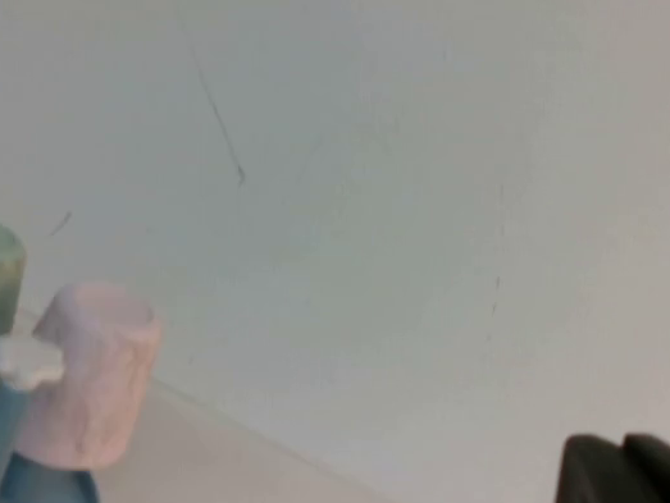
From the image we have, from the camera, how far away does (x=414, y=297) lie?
0.587 metres

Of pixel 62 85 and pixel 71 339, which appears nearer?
pixel 71 339

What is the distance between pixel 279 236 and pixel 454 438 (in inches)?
8.26

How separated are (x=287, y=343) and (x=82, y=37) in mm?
281

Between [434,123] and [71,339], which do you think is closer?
[71,339]

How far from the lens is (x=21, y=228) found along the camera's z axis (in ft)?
2.086

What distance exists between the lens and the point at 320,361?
614 millimetres

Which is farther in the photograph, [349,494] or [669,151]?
[349,494]

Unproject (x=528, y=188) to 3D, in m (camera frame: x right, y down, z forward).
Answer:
(0.135, -0.044, 0.551)

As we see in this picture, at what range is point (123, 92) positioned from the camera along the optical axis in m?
0.593

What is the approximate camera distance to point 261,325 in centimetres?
61.6

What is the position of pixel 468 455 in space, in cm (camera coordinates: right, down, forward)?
(10.5, 16.1, 61.2)

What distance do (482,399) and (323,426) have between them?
130 millimetres

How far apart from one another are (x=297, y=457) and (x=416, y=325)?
0.513 ft

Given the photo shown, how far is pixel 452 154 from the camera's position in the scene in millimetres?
556

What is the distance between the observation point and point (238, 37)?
565mm

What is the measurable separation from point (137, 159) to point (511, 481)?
38.6 cm

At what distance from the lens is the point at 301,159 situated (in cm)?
57.6

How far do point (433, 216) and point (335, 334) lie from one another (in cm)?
12.1

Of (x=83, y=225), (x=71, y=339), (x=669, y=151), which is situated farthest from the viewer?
(x=83, y=225)

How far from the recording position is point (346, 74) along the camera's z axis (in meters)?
0.557

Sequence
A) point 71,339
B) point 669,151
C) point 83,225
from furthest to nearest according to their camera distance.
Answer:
1. point 83,225
2. point 669,151
3. point 71,339

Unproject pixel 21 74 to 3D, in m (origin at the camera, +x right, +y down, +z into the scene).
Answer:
(-0.246, -0.138, 0.611)
